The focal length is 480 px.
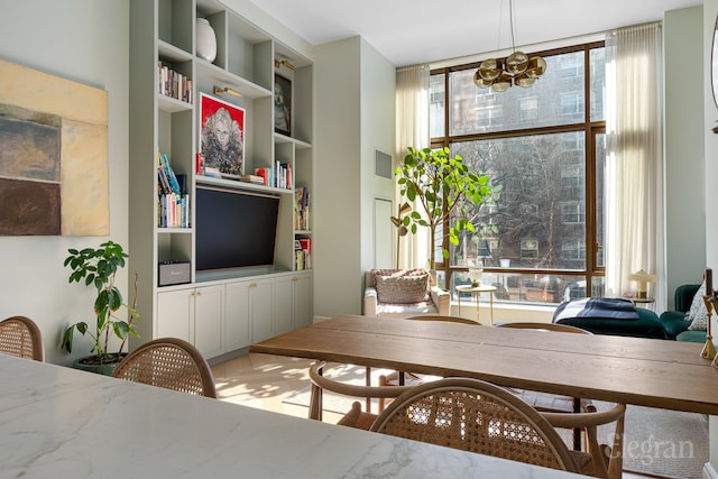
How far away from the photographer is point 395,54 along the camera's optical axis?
5.88 meters

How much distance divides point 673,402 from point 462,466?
3.41 feet

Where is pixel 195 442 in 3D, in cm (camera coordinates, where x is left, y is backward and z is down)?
(21, -62, 26)

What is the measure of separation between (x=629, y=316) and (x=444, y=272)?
8.40 ft

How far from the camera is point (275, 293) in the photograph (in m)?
4.91

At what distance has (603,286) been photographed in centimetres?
539

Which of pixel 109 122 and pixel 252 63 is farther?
pixel 252 63

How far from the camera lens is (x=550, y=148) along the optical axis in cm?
565

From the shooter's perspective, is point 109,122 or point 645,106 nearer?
point 109,122

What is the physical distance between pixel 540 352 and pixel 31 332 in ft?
5.79

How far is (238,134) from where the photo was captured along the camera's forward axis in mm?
4660

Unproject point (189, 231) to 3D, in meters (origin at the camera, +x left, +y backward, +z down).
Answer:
(1.41, -3.94, -0.07)

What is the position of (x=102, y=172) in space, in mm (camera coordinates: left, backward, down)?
(1861, -3455, -489)

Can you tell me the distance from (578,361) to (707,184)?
1.08m

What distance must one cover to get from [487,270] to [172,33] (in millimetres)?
4261

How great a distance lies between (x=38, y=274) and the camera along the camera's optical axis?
3082 mm

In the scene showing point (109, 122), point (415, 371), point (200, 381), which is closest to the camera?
point (200, 381)

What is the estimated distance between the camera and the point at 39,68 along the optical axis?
3100mm

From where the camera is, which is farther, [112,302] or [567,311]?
[567,311]

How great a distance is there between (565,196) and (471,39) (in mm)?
2120

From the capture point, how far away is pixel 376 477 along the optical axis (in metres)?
0.54

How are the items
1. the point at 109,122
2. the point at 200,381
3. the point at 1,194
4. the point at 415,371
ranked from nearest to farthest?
the point at 200,381 < the point at 415,371 < the point at 1,194 < the point at 109,122

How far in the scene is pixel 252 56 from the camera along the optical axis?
5.05 m
